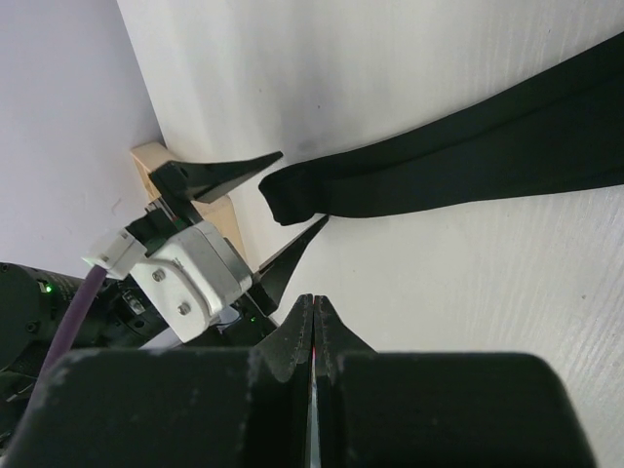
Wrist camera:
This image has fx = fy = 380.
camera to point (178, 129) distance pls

57.4 centimetres.

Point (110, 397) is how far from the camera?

3.3 centimetres.

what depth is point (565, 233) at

17.8 centimetres.

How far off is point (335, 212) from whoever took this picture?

30.3 centimetres.

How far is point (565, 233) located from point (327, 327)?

14.4 centimetres.

